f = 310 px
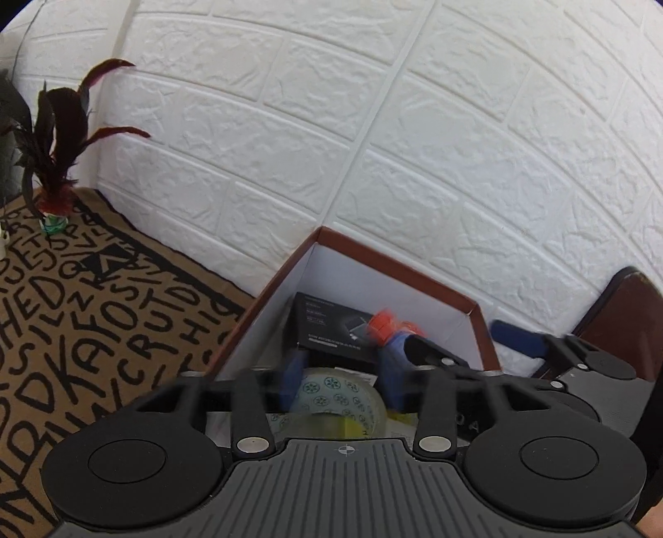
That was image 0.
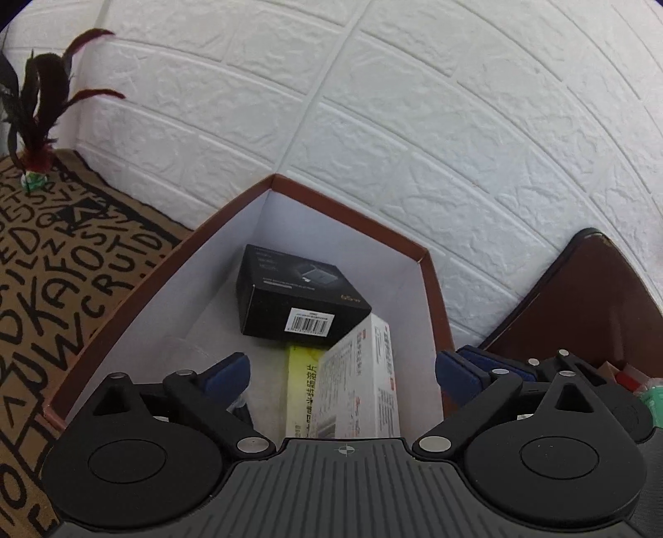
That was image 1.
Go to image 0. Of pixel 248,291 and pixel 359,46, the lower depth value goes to pixel 359,46.
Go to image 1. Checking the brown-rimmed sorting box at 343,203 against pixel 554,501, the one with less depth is pixel 554,501.
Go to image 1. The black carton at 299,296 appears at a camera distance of twenty-three centimetres.
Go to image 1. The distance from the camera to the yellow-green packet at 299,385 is twenty-three centimetres.
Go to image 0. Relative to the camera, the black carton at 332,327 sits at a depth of twenty-six centimetres.
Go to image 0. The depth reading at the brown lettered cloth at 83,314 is twenty centimetres.
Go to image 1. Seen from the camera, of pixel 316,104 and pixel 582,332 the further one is pixel 582,332.
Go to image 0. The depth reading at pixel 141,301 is twenty-five centimetres.
